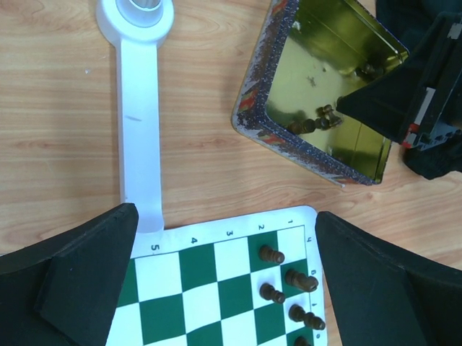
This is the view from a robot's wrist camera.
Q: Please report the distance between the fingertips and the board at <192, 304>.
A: About 166 mm.
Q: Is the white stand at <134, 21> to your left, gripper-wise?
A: Yes.
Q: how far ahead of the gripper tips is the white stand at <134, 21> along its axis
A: About 158 mm.
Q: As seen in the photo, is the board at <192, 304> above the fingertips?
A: No.
